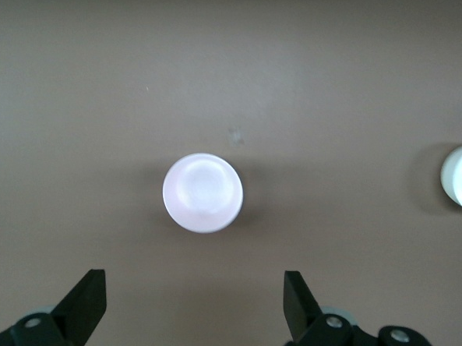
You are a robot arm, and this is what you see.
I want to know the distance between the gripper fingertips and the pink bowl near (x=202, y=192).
33.2 centimeters
